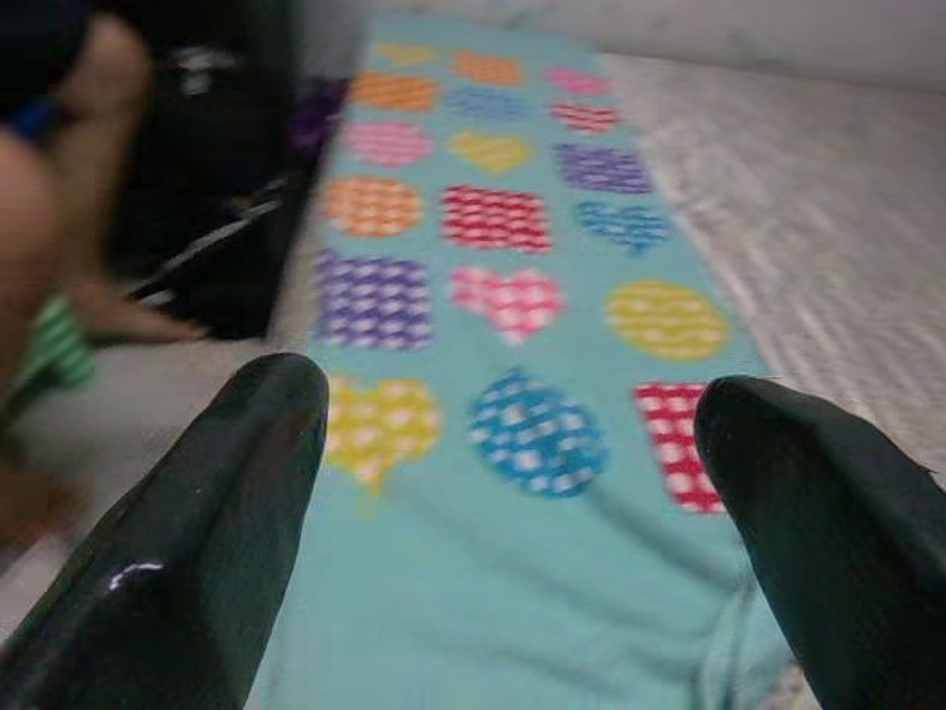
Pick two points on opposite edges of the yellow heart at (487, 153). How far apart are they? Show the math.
True size ≈ 11.9 cm
Opposite edges: (452, 150), (530, 157)
Size in the image = √((530 - 452)² + (157 - 150)²) = 78 px
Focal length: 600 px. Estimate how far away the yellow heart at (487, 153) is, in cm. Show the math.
Distance from the camera = focal length · true size / size in the image = 600 · 11.9 / 78 = 91.5 cm
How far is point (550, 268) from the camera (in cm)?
71.6
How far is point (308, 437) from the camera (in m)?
0.090
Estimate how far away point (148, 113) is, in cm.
103.0
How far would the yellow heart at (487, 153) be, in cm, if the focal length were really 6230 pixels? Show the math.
Distance from the camera = focal length · true size / size in the image = 6230 · 11.9 / 78 = 950.5 cm
